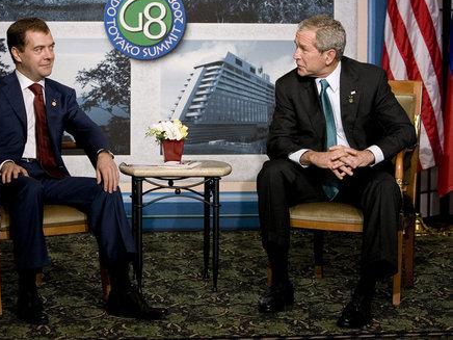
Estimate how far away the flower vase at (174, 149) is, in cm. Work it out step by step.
Endpoints: (173, 139), (173, 161)
Actual size ≈ 11.2 cm
Apparent size = 161 − 139 = 22 px
Focal length ≈ 650 px
Distance from the camera = focal length × actual size / apparent size = 650 × 11.2 / 22 = 330.9 cm
